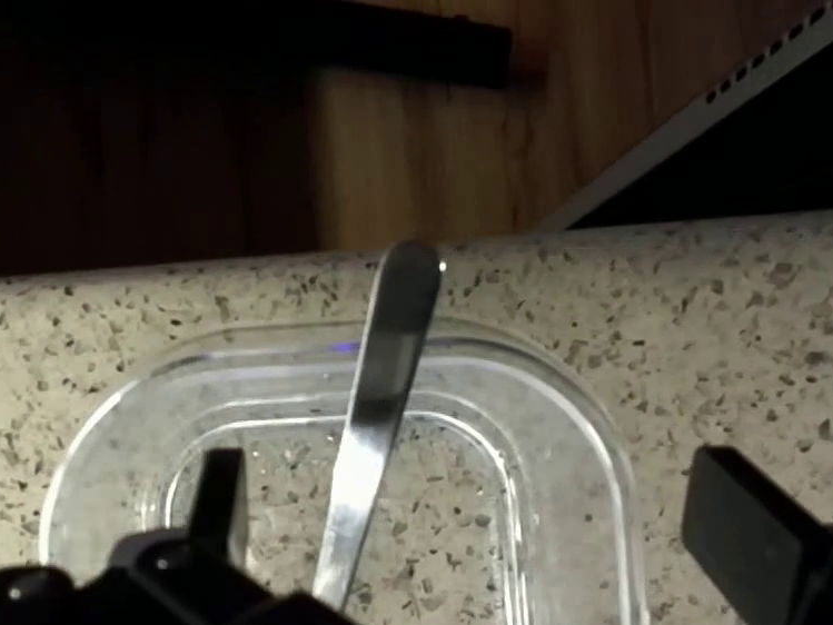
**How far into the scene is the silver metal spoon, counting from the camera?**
16.7 centimeters

